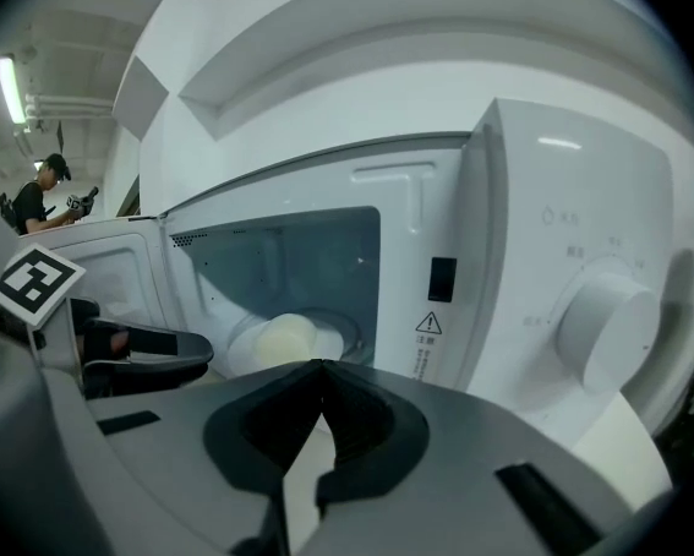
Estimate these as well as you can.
Prompt: please estimate depth for point (318, 353)
No need to be exact. Say it as you would aloud.
Response: Nine inches

Prompt: How far away does point (406, 323) sit from the point where this was shot? No need to be exact. Say it as you would aloud.
Response: Four inches

Prompt: Taking point (327, 170) as the reference, how far behind it is point (331, 356) in depth? No need to be exact. Say it as you would aloud.
Response: Five inches

